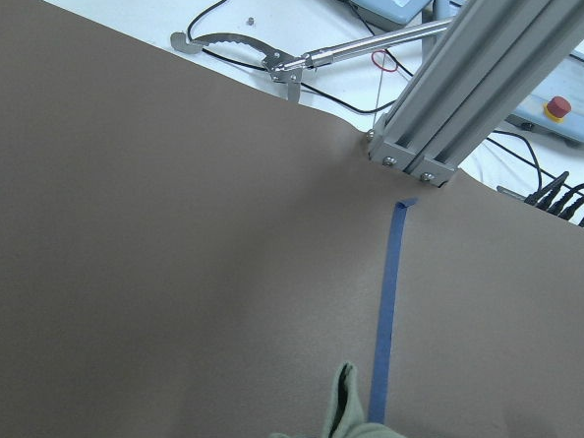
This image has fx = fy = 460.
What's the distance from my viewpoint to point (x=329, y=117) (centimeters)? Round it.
37 cm from the camera.

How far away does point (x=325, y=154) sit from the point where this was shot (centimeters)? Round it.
Point (x=325, y=154) sits about 34 cm away.

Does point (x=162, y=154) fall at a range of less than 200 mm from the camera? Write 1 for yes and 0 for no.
0

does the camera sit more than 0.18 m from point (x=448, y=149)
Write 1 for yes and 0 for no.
1

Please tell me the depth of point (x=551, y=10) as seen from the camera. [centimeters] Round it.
It's 25 cm away.

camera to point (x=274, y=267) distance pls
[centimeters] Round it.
Depth: 28 cm.

